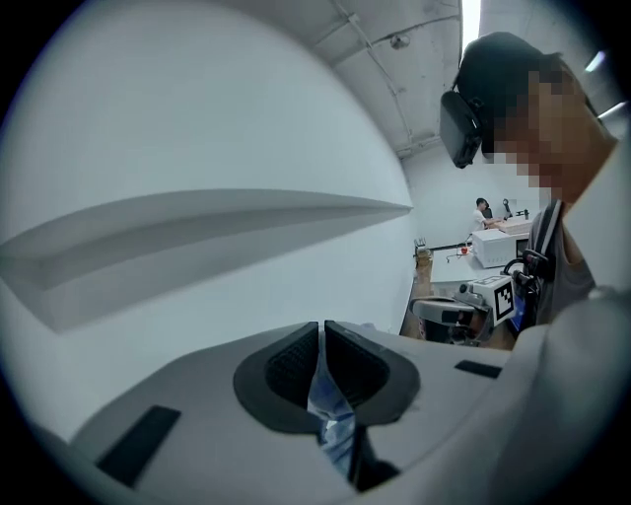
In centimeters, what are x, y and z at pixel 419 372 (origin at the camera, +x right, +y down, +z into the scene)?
(4.5, 5.3, 4.6)

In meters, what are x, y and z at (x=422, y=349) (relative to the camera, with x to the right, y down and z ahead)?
(0.058, 0.054, 0.063)

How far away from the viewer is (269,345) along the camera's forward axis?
0.077m

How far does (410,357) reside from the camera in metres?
0.059

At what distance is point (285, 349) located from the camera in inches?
2.94

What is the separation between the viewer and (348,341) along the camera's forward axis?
0.270ft

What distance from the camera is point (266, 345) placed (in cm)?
7.6

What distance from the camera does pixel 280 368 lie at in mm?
69

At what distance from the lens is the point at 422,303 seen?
0.206 m

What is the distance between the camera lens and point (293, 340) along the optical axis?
0.084 metres

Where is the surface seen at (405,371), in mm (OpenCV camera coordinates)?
(39, 53, 49)

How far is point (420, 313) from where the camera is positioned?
0.204 metres
